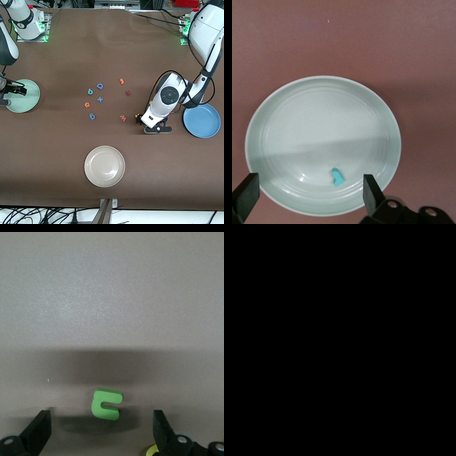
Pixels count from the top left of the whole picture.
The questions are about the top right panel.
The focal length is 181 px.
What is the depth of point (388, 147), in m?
0.240
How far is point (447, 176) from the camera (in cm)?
27.2
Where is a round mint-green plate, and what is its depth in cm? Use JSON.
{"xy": [281, 121], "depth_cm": 23.8}
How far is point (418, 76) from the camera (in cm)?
22.9
